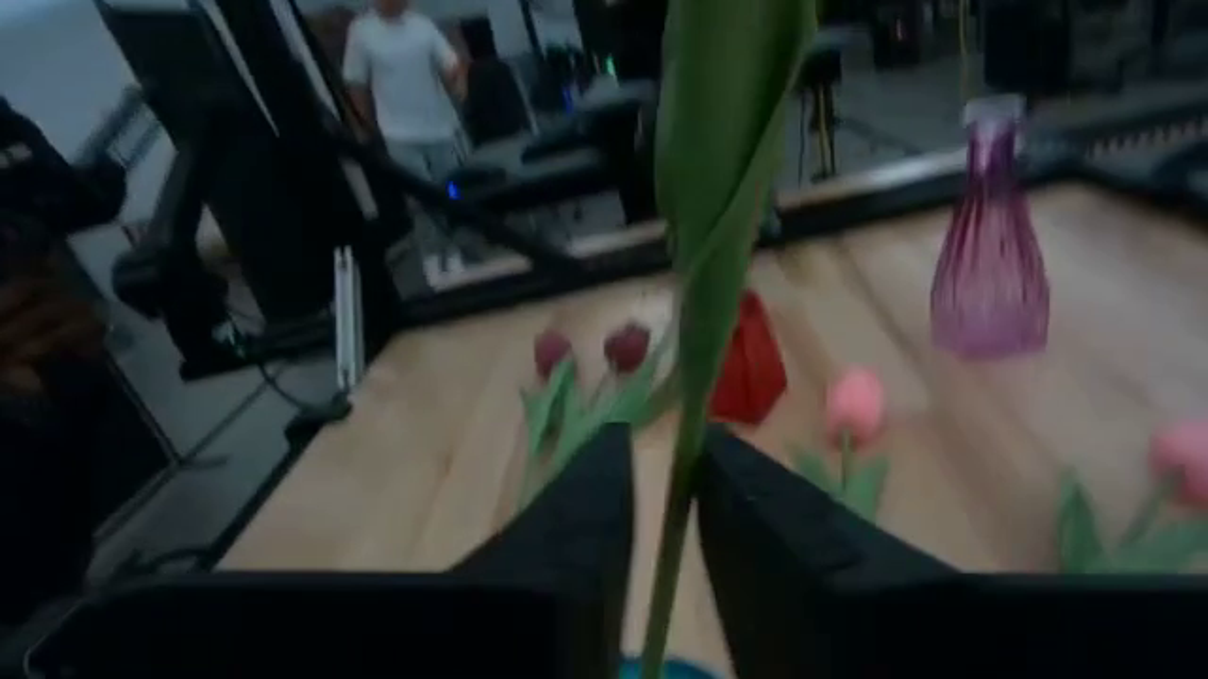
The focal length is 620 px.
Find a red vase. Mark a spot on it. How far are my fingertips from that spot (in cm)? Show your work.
Where the fingertips would meet: at (669, 447), depth ≈ 10.9 cm
Red vase: at (752, 380), depth ≈ 37.6 cm
Ahead = object depth - fingertip depth = 37.6 - 10.9 = 26.7 cm
Right of the fingertips ≈ 7.7 cm
Down from the fingertips ≈ 0.4 cm
Total distance = √(ahead² + right² + down²) = √(26.7² + 7.7² + 0.4²) = 27.8 cm
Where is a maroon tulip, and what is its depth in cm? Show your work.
Location: (627, 346)
Edges: (609, 365), (647, 328)
Apparent size = √((647 - 609)² + (365 - 328)²) = 53 px
True size ≈ 4.2 cm
Depth = focal length × true size / apparent size = 620 × 4.2 / 53 = 49.1 cm
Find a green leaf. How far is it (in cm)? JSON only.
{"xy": [1080, 546], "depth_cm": 25.2}
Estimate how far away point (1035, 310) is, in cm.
37.2
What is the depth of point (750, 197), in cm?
7.9
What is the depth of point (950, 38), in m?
4.546
